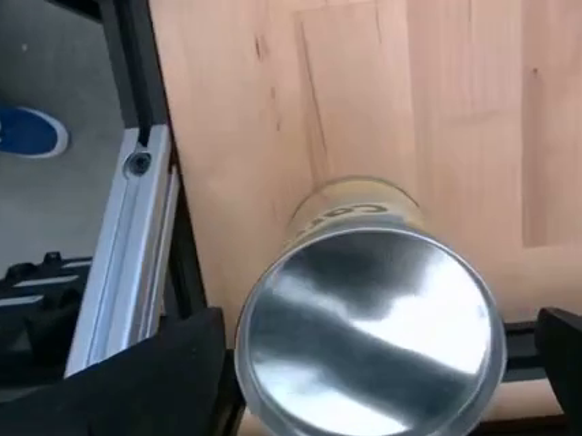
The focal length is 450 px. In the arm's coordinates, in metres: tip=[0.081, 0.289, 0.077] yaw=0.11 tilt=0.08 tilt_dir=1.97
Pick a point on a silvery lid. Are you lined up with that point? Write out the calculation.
Silvery lid: at (370, 346)
Spot straight below the gripper: (387, 324)
Gap right in the image: about -0.004 m
Gap up in the image: about -0.005 m
Image right, in the arm's axes = (cos(yaw), sin(yaw)) = (cos(0.11), sin(0.11)) = (0.994, 0.110)
Image up, in the arm's axes = (-sin(yaw), cos(yaw)) = (-0.110, 0.994)
Move = gap right * image right + gap up * image up = -0.004 * (0.994, 0.110) + (-0.005) * (-0.110, 0.994) = (-0.003, -0.005) m
Target = tip + move = (0.081, 0.289) + (-0.003, -0.005) = (0.078, 0.284) m
Distance to move = sqrt((-0.003)^2 + (-0.005)^2) = 0.006 m
Lined up (within 0.02 m)? 0.006 < 0.02, so yes
